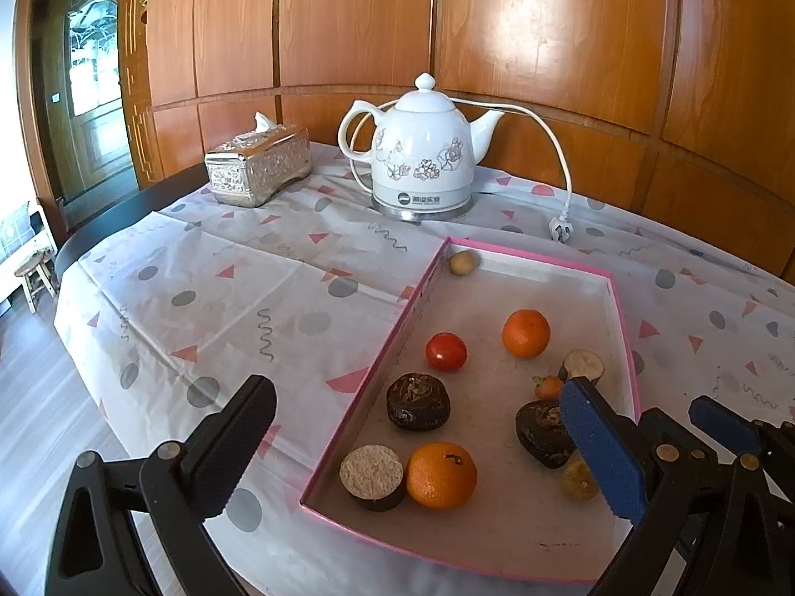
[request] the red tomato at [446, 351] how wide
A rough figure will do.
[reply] 3 centimetres.
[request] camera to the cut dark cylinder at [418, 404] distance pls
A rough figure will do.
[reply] 20 centimetres.
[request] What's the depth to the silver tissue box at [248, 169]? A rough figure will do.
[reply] 46 centimetres.
